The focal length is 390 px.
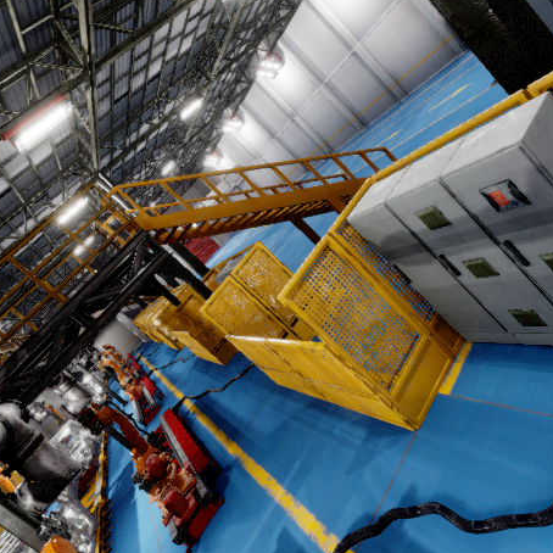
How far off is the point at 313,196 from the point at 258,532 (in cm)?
694

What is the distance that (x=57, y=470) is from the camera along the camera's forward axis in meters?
5.43

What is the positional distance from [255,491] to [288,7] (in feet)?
79.2

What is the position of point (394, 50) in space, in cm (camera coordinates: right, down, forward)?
(626, -1212, 2012)

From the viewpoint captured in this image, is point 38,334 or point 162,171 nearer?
point 38,334

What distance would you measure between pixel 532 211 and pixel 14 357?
770cm

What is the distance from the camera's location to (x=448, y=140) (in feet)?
12.3

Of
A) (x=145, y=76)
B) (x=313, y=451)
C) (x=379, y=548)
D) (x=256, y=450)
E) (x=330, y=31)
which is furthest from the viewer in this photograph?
(x=330, y=31)

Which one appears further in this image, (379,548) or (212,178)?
(212,178)

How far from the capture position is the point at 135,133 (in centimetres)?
1956

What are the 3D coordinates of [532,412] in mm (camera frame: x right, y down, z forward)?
(2340, 1223, 3762)

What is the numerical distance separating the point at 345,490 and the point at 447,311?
2433mm

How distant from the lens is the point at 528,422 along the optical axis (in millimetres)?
3734

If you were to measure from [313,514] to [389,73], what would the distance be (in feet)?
74.0

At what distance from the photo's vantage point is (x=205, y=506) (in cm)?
652

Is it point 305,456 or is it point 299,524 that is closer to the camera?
point 299,524

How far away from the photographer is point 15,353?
22.0 ft

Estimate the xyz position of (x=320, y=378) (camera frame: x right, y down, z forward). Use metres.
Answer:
(0.61, 1.40, 5.64)

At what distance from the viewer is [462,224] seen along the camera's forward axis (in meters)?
3.46

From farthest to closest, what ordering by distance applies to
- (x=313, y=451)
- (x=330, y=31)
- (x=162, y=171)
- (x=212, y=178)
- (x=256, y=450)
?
(x=212, y=178), (x=162, y=171), (x=330, y=31), (x=256, y=450), (x=313, y=451)

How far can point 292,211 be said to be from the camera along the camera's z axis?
36.1 ft

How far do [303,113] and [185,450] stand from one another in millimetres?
25403

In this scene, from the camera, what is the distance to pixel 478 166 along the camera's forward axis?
290 cm
